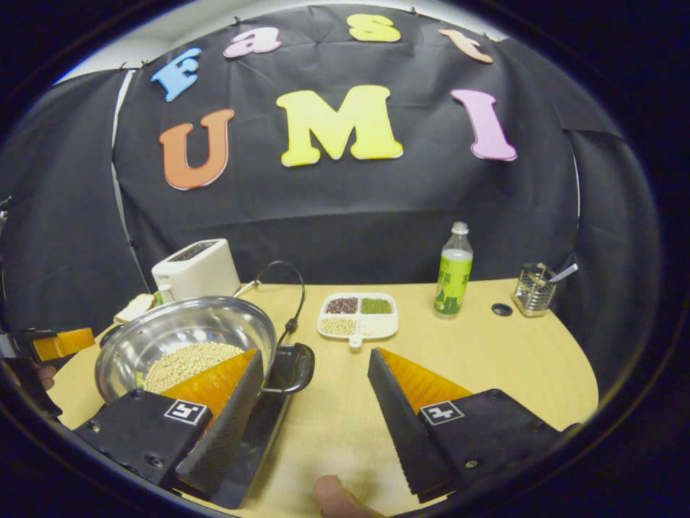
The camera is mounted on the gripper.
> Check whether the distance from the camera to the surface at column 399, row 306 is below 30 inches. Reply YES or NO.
YES
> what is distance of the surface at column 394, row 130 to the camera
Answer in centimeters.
Close to 59.4 centimeters.
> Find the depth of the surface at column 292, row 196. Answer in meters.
About 0.657 meters from the camera.
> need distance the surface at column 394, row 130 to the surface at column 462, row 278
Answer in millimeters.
It's about 522 millimeters.
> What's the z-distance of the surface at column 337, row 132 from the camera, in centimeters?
Depth: 60.1 centimeters.
